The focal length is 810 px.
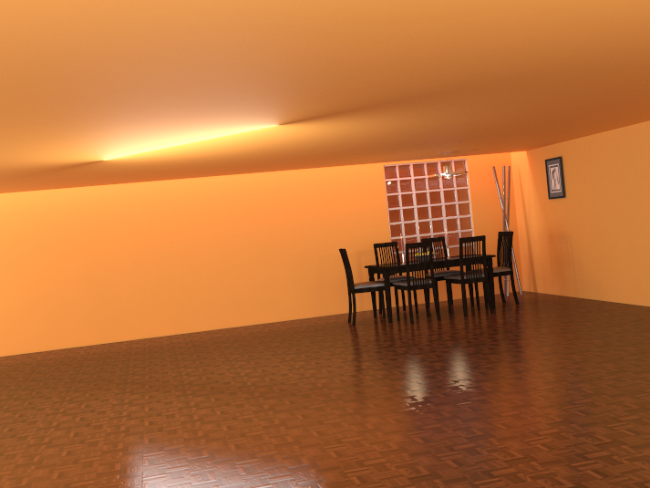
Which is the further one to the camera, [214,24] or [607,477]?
[607,477]

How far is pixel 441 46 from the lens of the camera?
10.5 feet

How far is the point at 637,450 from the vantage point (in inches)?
131

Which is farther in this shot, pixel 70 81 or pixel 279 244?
pixel 279 244

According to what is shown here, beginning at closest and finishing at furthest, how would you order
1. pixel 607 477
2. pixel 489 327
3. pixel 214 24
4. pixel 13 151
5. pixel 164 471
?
1. pixel 214 24
2. pixel 607 477
3. pixel 164 471
4. pixel 13 151
5. pixel 489 327

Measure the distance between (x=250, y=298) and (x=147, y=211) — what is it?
1.53 meters

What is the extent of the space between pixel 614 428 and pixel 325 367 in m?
2.74

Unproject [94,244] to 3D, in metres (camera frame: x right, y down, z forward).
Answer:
(-2.54, 0.00, 9.00)

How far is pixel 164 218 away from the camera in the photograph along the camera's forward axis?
9.16 meters

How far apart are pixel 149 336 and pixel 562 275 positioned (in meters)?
4.70

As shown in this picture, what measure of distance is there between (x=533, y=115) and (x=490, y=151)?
329 cm

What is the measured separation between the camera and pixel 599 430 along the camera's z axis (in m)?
3.65

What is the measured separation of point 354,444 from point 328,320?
5.19 metres

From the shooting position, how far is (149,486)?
11.6ft

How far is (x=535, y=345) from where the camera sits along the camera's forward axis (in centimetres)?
608

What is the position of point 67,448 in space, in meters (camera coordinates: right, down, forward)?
(-1.38, 1.10, 4.39)

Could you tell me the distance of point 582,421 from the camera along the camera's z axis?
384 cm

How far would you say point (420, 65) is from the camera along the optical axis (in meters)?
3.54

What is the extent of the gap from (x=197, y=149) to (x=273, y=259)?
3524 mm

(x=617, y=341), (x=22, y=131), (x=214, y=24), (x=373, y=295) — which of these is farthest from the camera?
(x=373, y=295)

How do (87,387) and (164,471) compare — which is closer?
(164,471)

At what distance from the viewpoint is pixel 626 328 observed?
6399 millimetres

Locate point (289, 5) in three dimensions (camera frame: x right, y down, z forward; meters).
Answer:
(-0.11, -0.71, 2.41)
